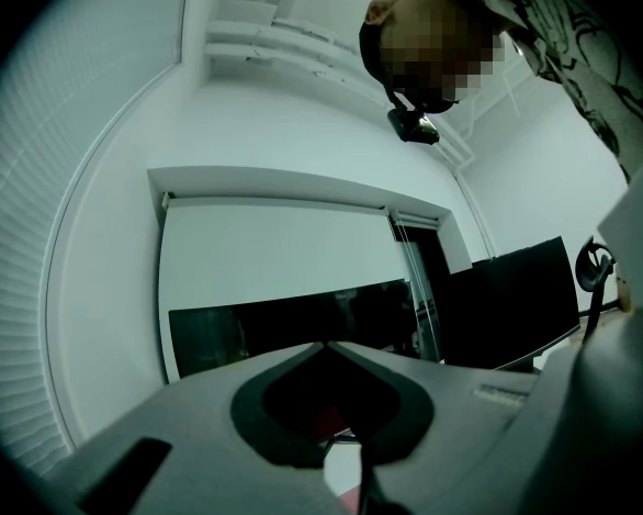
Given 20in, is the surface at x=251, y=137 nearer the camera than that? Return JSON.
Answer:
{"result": false}
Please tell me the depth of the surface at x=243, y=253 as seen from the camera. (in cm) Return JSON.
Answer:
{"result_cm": 62.6}
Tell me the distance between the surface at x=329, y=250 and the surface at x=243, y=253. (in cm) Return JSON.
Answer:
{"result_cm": 39.3}
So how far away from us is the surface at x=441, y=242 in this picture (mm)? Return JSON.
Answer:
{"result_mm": 1469}
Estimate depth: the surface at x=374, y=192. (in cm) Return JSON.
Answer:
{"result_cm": 93.5}
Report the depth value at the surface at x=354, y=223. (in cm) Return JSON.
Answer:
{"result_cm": 93.0}
